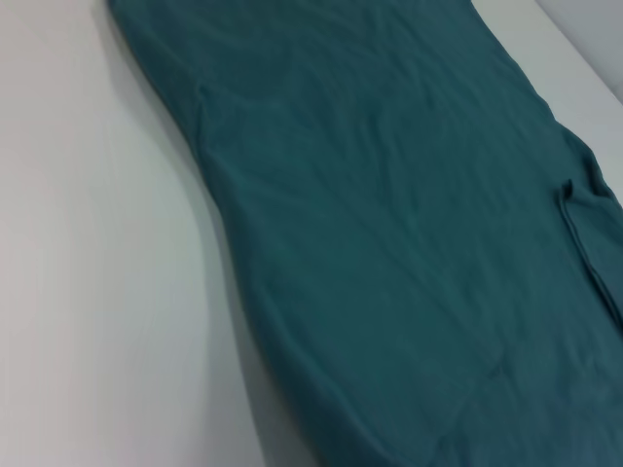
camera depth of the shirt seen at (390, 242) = 13.2 inches
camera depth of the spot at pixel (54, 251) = 8.5 inches
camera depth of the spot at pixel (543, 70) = 32.0 inches
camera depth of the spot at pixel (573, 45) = 41.9 inches
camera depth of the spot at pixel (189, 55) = 13.1 inches
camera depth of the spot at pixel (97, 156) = 10.1 inches
